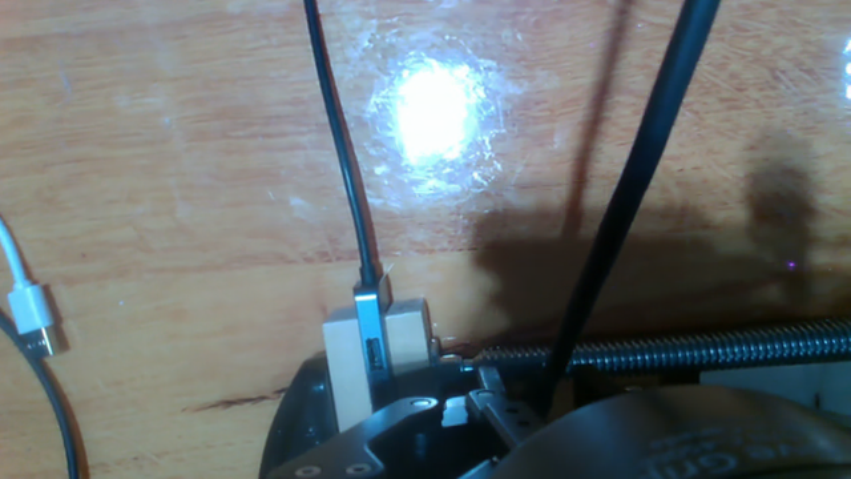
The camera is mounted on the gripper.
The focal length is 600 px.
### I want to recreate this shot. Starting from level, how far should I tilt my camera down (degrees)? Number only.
83

